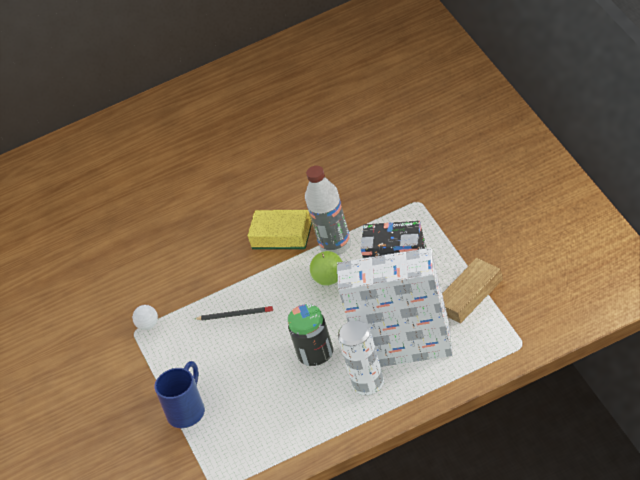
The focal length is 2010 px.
Q1. what is distance between the block at (470, 289) and the pencil at (235, 313)
Report lengths in metres. A rough figure will do. Answer in JSON.
A1. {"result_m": 0.4}

Q2. At what distance from the camera does pixel (15, 45) appear? Report lengths in metres. A rough figure will do. Answer in JSON.
A2. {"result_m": 3.8}

Q3. camera to the pencil at (235, 313) distance pls
Report lengths in metres. A rough figure will do. Answer in JSON.
A3. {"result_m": 3.5}

Q4. Distance of the block at (470, 289) from the lens? Report lengths in metres. A rough figure will do. Answer in JSON.
A4. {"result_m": 3.4}

Q5. Where along the depth axis is the sponge at (279, 229), counting from the camera? Report lengths in metres. A rough figure will do. Answer in JSON.
A5. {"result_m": 3.6}

